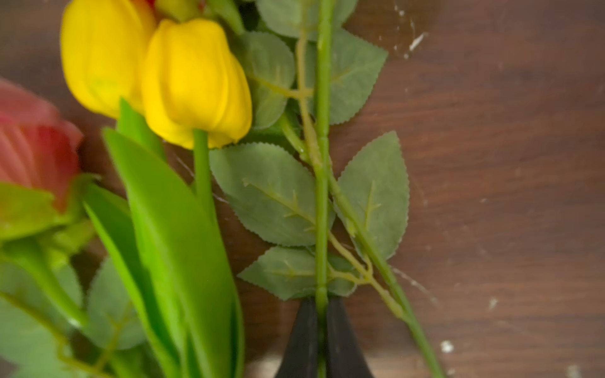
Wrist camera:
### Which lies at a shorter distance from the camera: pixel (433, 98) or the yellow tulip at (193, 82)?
yellow tulip at (193, 82)

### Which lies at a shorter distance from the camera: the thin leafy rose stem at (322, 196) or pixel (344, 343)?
pixel (344, 343)

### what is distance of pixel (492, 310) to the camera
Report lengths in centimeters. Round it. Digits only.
10

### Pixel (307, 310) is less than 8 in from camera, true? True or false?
true

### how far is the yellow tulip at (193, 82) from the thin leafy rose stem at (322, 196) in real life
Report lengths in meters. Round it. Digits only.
0.06

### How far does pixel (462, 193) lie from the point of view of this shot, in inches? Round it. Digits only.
4

